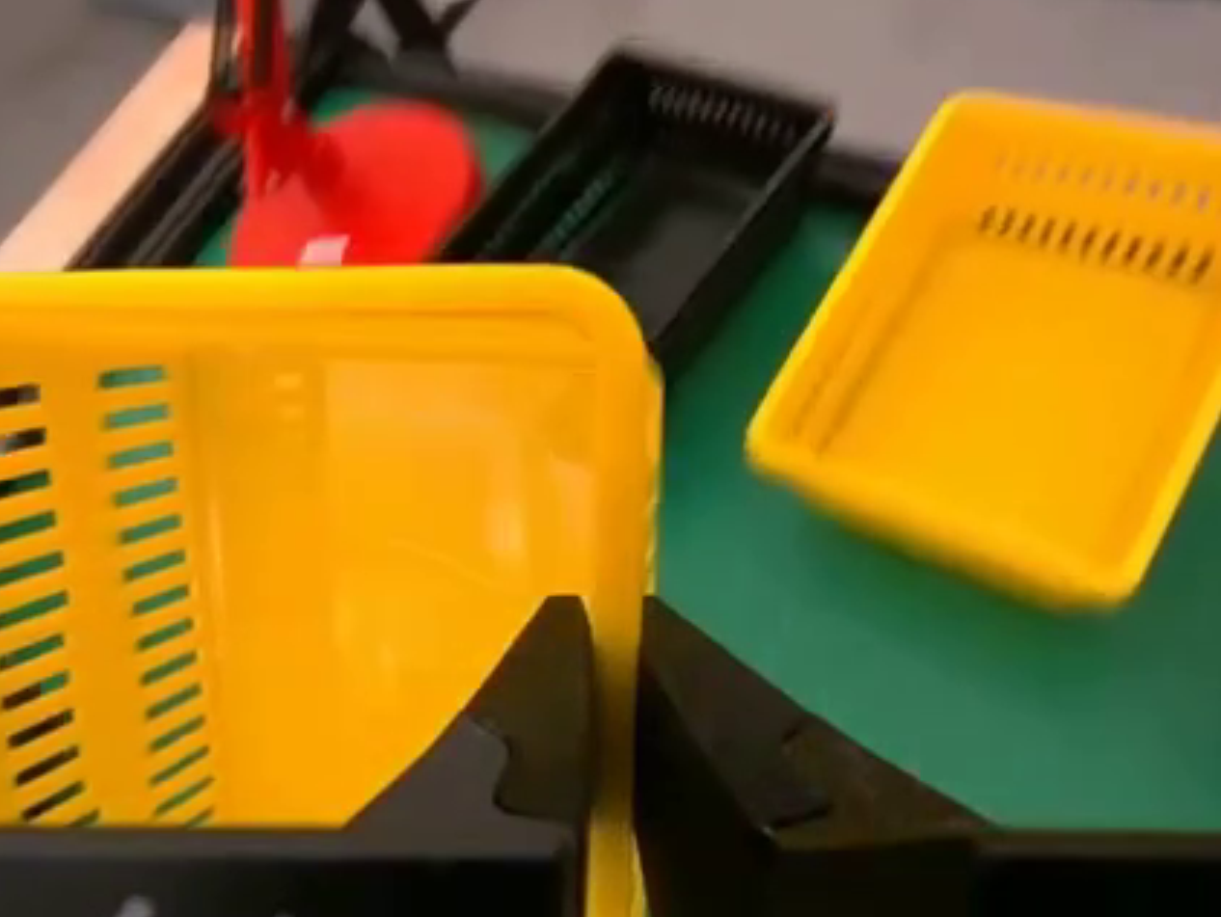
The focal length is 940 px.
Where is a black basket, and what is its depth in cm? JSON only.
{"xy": [655, 192], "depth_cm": 42.2}
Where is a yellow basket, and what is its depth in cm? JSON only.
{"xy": [988, 412], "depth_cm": 32.2}
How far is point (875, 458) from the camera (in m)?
0.33
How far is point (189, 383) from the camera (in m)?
0.16
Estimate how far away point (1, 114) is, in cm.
232.9
